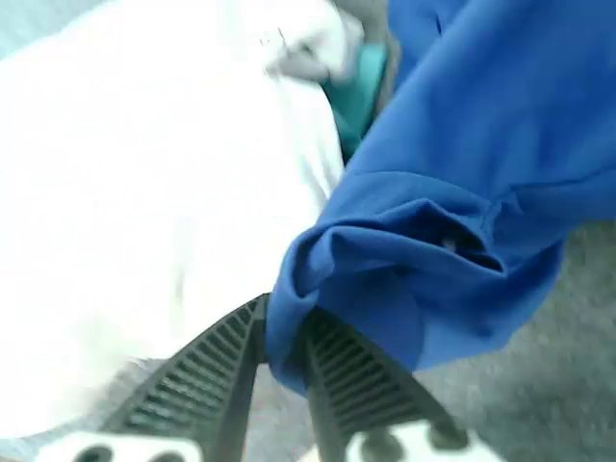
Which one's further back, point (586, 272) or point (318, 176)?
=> Looks like point (586, 272).
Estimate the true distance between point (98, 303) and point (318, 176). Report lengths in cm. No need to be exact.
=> Close to 11 cm.
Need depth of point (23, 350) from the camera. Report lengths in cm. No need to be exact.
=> The camera is 18 cm from point (23, 350).
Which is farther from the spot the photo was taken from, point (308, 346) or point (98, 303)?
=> Point (98, 303) sits farther back.
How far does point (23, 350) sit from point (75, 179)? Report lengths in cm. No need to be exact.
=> roughly 7 cm
